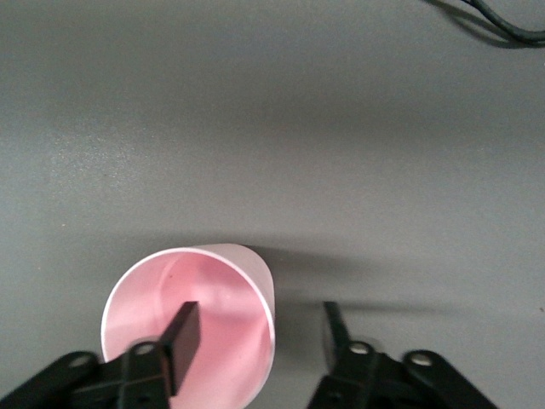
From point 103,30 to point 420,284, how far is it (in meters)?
0.276

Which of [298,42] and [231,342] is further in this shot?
[298,42]

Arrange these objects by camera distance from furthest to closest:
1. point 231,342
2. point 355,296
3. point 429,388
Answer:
point 355,296 → point 231,342 → point 429,388

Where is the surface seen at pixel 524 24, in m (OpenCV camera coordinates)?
(0.157, -0.114, 0.205)

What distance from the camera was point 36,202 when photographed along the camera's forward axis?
233 millimetres

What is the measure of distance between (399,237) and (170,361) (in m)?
0.154

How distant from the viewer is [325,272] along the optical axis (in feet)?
0.708

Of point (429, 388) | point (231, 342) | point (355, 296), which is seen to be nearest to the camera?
point (429, 388)

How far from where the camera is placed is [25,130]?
234mm

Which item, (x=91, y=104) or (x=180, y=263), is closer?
(x=180, y=263)

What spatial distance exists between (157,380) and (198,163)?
15.3cm

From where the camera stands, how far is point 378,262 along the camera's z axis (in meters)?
0.212

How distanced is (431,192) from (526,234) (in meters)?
0.064

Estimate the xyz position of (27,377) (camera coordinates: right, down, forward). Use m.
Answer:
(-0.178, 0.123, 0.236)

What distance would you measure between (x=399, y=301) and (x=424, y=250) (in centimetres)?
3.6

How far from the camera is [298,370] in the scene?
0.218m

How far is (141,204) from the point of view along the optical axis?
0.743 ft

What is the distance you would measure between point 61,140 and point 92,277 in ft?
0.326

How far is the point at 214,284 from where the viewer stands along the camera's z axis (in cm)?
21.6

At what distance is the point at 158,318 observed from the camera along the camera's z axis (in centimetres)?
17.3

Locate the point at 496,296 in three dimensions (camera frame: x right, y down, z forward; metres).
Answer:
(0.140, 0.057, 0.206)

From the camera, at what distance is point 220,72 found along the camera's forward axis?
0.221m
